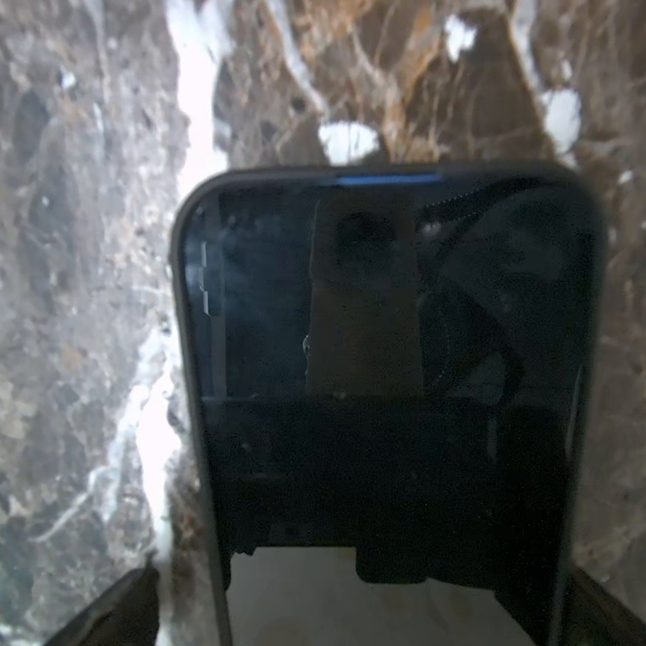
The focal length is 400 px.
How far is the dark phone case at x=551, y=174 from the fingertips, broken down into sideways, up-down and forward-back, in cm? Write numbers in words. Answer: Four centimetres to the right, eight centimetres up, two centimetres forward
